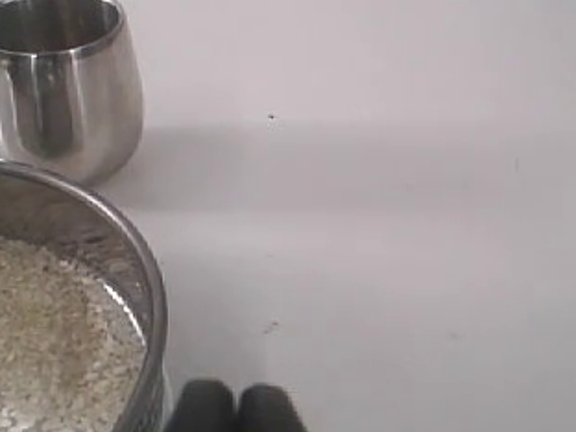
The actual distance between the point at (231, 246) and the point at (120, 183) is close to 2.9 inches.
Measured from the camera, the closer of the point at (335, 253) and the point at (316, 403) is the point at (316, 403).
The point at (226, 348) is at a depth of 13.8 inches.
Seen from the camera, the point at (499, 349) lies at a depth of 13.7 inches.
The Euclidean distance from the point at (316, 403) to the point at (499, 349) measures 2.9 inches.
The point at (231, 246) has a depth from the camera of 15.7 inches.
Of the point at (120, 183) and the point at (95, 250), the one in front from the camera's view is the point at (95, 250).
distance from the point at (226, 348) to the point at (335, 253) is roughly 2.8 inches
